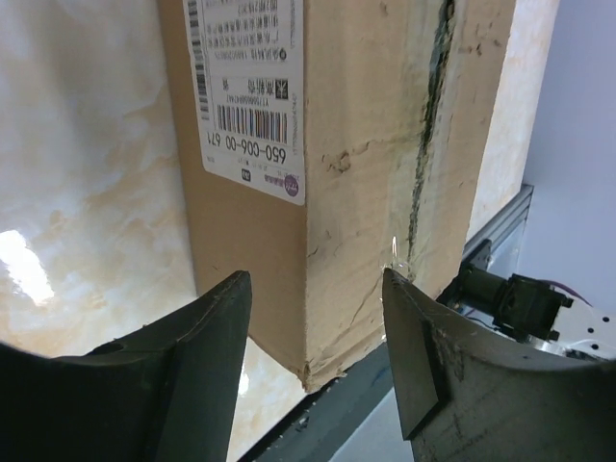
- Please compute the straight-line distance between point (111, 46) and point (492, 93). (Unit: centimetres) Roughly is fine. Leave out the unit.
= 21
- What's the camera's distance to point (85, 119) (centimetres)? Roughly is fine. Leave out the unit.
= 17
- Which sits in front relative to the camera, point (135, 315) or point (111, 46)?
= point (111, 46)
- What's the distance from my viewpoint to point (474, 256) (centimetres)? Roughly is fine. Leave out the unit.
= 61
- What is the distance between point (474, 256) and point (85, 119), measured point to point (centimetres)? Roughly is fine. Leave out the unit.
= 59
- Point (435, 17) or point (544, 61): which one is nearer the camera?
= point (435, 17)
